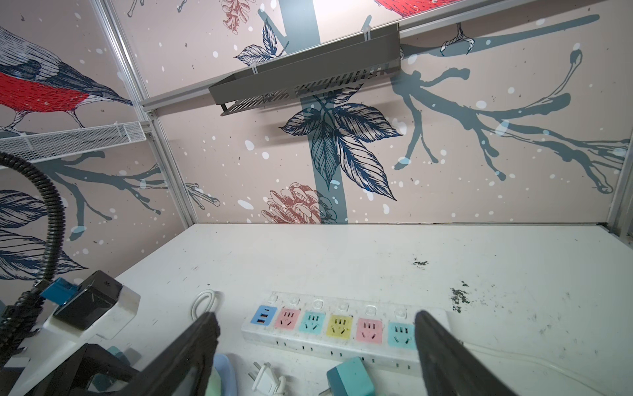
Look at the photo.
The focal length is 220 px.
To line up with the blue socket block at <264, 314>, the gripper must shift left.
The lateral correction needed for the teal plug at <348, 377> is to the right.
The axial distance from the jaws to the blue socket block at <264, 314> is 7.2 inches.
Pointing the fingers straight at the power strip at <339, 329> calls for a shift of 1.4 inches to the right and 8.4 inches down.
